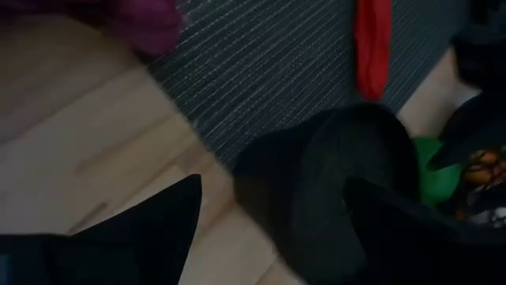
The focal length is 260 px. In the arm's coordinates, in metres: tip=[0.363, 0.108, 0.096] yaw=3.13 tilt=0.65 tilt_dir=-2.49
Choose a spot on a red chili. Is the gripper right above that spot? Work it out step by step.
Red chili: pixel (372, 47)
Going straight down, the gripper lands at: (198, 173)
Offset right in the picture ≈ 0.181 m
Offset up in the picture ≈ 0.129 m
Picture right, in the arm's axes = (cos(yaw), sin(yaw)) = (cos(3.13), sin(3.13)) = (-1.000, 0.012)
Picture up, in the arm's axes = (-sin(yaw), cos(yaw)) = (-0.012, -1.000)
Move = offset right × picture right + offset up × picture up = 0.181 × (-1.000, 0.012) + 0.129 × (-0.012, -1.000) = (-0.183, -0.127) m
New position = tip + move = (0.363, 0.108) + (-0.183, -0.127) = (0.180, -0.019) m
Length of the move = √((-0.183)² + (-0.127)²) = 0.223 m
Lined up (within 0.02 m)? 0.223 ≥ 0.02, so no
